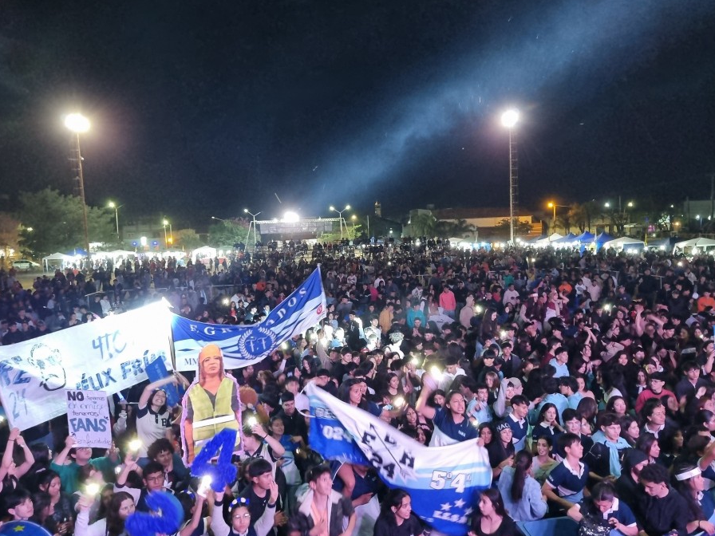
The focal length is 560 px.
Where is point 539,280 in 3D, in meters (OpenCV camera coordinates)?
(5.81, 0.40, 17.88)

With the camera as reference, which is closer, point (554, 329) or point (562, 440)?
point (562, 440)

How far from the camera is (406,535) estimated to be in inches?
163

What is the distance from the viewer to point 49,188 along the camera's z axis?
44679 millimetres

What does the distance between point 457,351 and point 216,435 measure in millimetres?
4367

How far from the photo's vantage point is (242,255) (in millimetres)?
38583

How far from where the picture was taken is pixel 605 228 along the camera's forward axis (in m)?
73.0

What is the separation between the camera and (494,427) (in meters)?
5.38

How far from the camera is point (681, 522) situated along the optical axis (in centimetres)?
399

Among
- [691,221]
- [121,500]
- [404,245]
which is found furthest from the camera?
[691,221]

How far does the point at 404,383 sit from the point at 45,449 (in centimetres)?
423

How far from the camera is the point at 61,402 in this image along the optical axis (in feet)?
19.0

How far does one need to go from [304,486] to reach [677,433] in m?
3.86

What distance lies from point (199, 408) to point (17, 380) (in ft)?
6.57

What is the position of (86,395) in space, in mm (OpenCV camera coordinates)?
(-2523, 1187, 5167)

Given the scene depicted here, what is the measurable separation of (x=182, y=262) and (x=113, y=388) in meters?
30.5

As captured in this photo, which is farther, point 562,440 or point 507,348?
point 507,348

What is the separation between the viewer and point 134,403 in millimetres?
7155

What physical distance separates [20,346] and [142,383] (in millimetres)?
2456

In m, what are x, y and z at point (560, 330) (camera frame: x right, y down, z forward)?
(3.70, 1.14, 10.15)

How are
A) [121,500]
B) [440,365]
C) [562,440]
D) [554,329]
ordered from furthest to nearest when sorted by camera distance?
[554,329] > [440,365] > [562,440] > [121,500]

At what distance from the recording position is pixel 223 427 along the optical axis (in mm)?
5097

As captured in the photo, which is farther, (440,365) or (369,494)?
(440,365)
